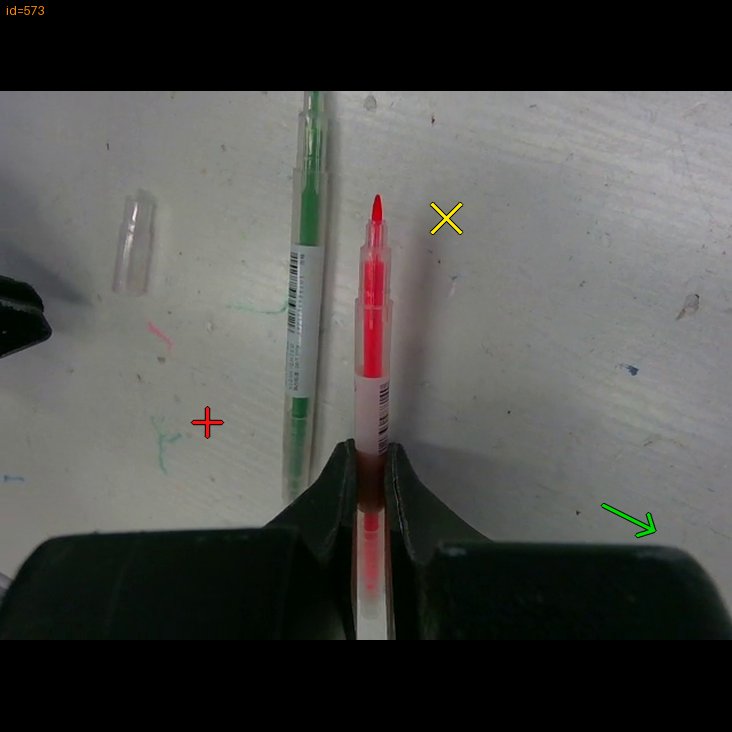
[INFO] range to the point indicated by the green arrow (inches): 5.2
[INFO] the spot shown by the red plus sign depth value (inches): 6.8
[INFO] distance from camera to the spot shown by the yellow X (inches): 4.8
